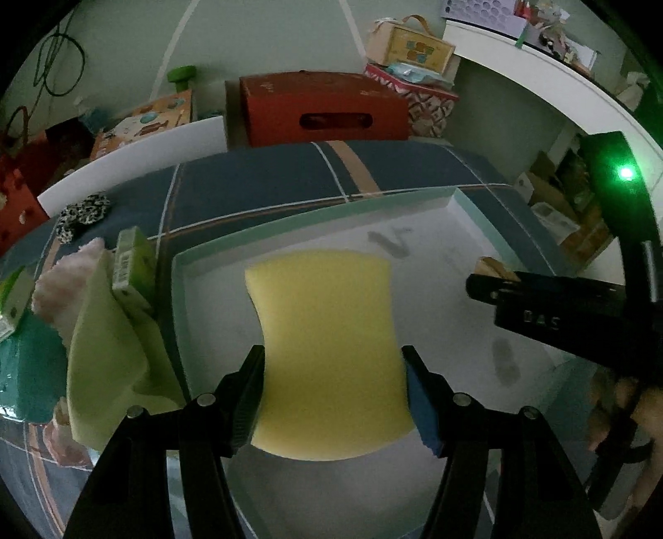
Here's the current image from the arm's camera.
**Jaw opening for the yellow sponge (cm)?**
Approx. 5.6 cm

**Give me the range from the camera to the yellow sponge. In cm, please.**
Approx. 10.0 cm

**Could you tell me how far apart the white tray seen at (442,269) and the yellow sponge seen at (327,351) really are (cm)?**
Approx. 16.6 cm

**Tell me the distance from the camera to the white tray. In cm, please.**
Approx. 22.2 cm

